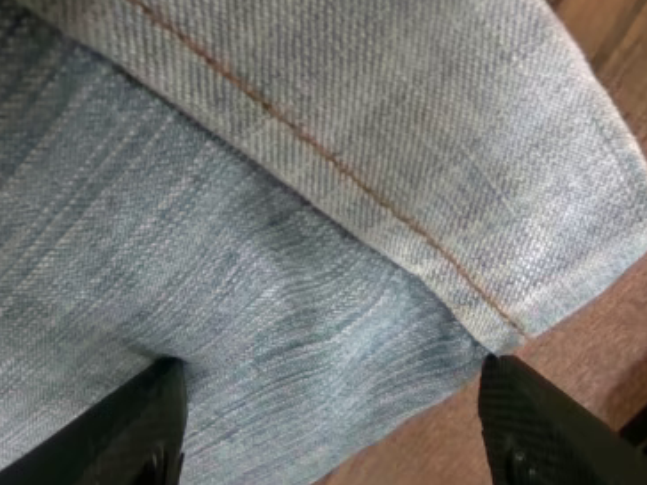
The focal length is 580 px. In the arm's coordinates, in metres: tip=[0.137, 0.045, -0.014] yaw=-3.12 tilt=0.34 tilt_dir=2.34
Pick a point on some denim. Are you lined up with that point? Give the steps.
Denim: pixel (32, 238)
Spot straight below the gripper: (331, 373)
Offset right in the image ≈ -0.036 m
Offset up in the image ≈ 0.037 m
Image right, in the arm's axes = (cos(yaw), sin(yaw)) = (cos(-3.12), sin(-3.12)) = (-1.000, -0.022)
Image up, in the arm's axes = (-sin(yaw), cos(yaw)) = (0.022, -1.000)
Move = offset right × image right + offset up × image up = -0.036 × (-1.000, -0.022) + 0.037 × (0.022, -1.000) = (0.037, -0.036) m
Target = tip + move = (0.137, 0.045) + (0.037, -0.036) = (0.174, 0.009) m
Length of the move = √(0.037² + (-0.036)²) = 0.052 m
Lined up (within 0.02 m)? 0.052 ≥ 0.02, so no
